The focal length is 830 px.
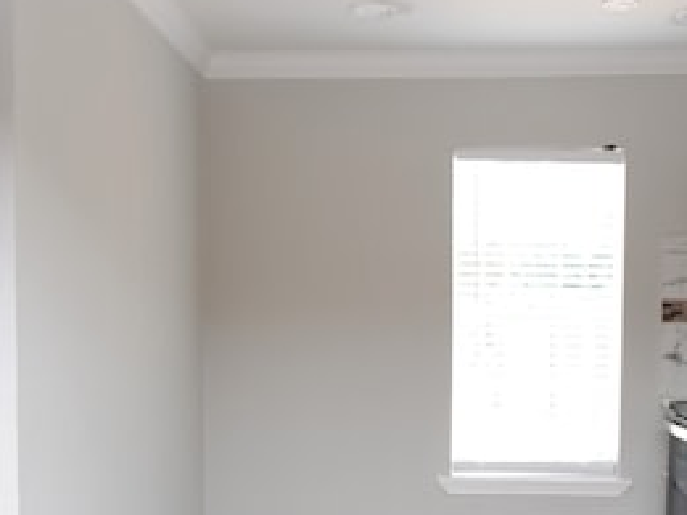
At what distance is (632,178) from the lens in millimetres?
3888

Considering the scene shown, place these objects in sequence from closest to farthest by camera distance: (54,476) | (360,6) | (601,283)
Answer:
(54,476)
(360,6)
(601,283)

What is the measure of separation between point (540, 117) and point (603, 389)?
1327 mm

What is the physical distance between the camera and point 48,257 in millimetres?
2312

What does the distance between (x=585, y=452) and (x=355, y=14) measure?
2.24 metres

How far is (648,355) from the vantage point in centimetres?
381

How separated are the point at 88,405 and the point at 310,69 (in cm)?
209

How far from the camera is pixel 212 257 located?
4.05 metres

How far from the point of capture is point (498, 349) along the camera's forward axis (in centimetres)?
393

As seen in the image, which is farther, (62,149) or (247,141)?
(247,141)

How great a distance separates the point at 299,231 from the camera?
4.02 m

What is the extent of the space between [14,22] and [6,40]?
5cm

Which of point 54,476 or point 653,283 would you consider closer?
point 54,476

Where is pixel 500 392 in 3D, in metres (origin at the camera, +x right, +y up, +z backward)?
(0.76, -0.66, -3.92)

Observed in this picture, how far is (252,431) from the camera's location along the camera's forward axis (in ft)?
13.1

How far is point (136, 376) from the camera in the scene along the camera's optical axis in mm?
3007

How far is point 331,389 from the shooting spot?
3965 mm

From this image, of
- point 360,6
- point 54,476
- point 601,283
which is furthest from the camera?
point 601,283

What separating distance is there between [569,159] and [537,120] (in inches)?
9.4

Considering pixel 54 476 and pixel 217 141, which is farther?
pixel 217 141

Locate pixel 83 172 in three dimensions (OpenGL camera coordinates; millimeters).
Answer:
(-777, 244, -2565)

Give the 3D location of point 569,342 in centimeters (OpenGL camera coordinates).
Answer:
(109, -41, -389)

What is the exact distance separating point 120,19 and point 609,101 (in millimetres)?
2244
